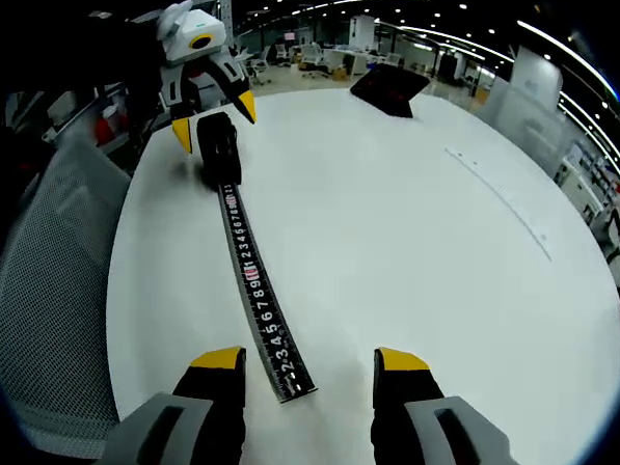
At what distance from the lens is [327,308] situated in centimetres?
16.4

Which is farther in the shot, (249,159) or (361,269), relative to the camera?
(249,159)

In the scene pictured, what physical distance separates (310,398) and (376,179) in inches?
9.71

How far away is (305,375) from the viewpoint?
130 mm

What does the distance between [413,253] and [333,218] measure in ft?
0.286

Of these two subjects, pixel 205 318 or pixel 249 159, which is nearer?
pixel 205 318

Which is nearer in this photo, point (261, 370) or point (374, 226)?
point (261, 370)

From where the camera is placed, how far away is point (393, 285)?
0.175 meters

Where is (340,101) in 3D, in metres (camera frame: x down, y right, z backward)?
(-0.334, 0.076, -0.483)

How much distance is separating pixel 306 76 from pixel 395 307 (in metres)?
4.678

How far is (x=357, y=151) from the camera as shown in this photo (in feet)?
1.021

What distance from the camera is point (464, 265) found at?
184mm

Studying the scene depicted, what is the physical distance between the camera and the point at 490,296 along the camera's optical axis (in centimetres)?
16.0

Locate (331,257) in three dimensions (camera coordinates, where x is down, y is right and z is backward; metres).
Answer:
(0.023, 0.019, -0.193)

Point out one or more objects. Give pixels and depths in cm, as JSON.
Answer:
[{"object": "blade", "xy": [255, 289], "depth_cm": 17.4}]

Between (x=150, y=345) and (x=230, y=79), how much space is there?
299 mm

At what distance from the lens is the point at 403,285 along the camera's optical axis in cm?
17.4

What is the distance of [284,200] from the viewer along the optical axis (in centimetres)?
24.0
